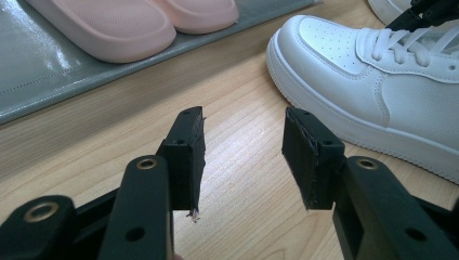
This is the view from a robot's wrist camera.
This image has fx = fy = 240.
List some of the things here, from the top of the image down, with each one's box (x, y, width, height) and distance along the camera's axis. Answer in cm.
- gray mat: [0, 0, 315, 125], 20.2 cm
- pink slipper: [27, 0, 149, 63], 19.9 cm
- white sneaker: [267, 15, 192, 169], 19.4 cm

